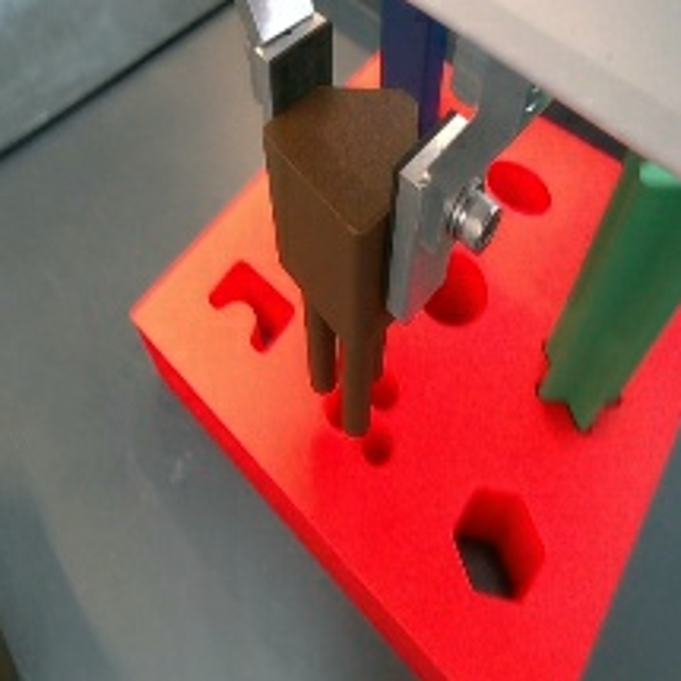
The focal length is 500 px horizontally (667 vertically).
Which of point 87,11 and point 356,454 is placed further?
point 87,11

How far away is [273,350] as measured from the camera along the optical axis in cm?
24.0

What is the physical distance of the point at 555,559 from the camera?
197mm

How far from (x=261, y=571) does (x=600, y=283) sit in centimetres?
18.1

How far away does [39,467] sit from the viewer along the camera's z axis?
27.3 cm

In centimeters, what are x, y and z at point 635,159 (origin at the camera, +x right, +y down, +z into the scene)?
(8.9, -4.1, 14.9)

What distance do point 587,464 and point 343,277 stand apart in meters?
0.139

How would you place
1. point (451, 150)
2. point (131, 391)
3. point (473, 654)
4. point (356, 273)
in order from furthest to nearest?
1. point (131, 391)
2. point (473, 654)
3. point (356, 273)
4. point (451, 150)

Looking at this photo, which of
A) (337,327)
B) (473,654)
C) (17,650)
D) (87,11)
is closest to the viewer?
(337,327)

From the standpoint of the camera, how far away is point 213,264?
0.264 m

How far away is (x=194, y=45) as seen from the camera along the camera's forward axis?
1.408 feet

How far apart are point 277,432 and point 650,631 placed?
185 mm

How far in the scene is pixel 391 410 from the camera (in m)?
0.226

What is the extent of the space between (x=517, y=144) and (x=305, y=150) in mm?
203

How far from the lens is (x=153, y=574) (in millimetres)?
248

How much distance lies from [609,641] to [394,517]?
0.377 feet

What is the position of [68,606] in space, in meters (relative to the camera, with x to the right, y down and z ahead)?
(-0.136, 0.099, 0.243)

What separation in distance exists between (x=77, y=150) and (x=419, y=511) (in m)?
0.339

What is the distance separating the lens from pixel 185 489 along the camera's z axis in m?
0.266

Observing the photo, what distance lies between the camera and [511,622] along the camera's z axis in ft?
0.617

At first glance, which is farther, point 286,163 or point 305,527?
point 305,527

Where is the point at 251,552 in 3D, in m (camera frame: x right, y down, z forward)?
(-0.045, 0.081, 0.251)

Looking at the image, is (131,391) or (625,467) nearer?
(625,467)
